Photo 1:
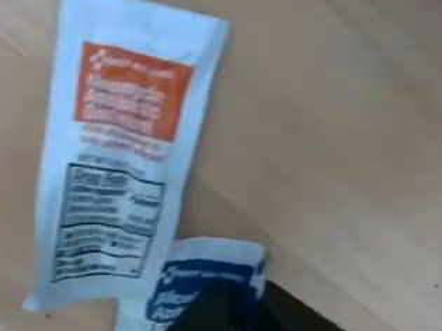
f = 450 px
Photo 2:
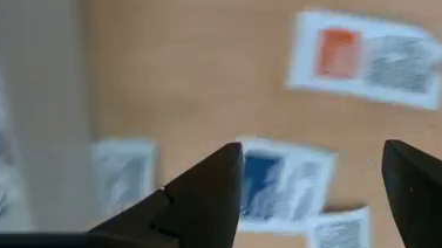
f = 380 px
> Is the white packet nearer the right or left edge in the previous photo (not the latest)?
Left.
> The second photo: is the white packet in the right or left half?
Right.
